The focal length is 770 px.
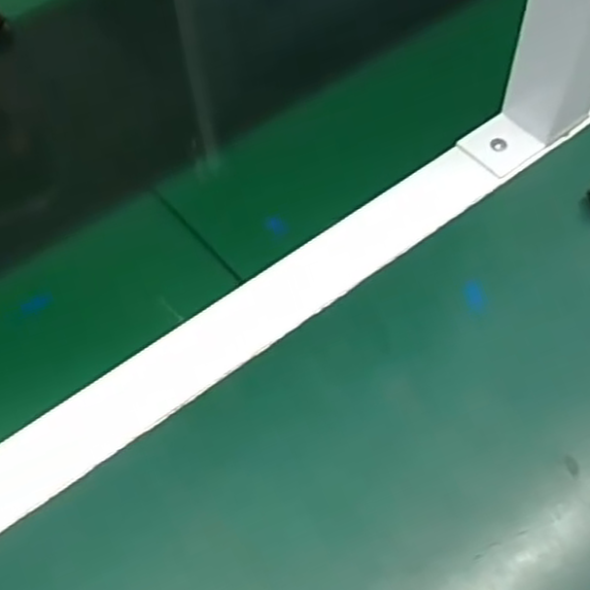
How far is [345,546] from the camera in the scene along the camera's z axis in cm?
35.4

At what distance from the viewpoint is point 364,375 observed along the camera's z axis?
40.2 centimetres

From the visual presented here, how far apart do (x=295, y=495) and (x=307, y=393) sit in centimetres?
5.5

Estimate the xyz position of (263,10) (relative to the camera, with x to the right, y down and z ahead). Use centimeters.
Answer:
(-3.1, -28.3, 78.8)

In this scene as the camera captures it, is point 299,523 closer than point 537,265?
Yes

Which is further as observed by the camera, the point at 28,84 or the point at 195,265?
the point at 28,84

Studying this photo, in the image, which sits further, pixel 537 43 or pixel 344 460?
pixel 537 43

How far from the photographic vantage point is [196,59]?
854 millimetres

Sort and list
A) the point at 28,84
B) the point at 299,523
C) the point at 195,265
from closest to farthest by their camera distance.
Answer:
the point at 299,523
the point at 195,265
the point at 28,84

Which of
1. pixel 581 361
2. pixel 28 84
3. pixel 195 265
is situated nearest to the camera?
pixel 581 361

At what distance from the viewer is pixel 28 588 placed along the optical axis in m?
0.353

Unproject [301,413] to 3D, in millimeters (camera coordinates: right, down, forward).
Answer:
(4, 61, 391)

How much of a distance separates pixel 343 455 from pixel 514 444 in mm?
86

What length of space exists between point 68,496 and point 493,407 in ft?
0.707

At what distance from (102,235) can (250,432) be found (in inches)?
6.34

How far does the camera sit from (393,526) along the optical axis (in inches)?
14.15

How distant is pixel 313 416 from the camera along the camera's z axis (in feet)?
1.278

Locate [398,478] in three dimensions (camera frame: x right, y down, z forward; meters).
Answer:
(0.050, 0.090, 0.371)

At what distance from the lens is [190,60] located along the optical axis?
0.869m

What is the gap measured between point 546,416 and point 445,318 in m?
0.076

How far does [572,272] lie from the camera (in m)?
0.429

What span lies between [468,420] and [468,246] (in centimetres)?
10.9

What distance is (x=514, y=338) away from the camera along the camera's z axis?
1.354ft
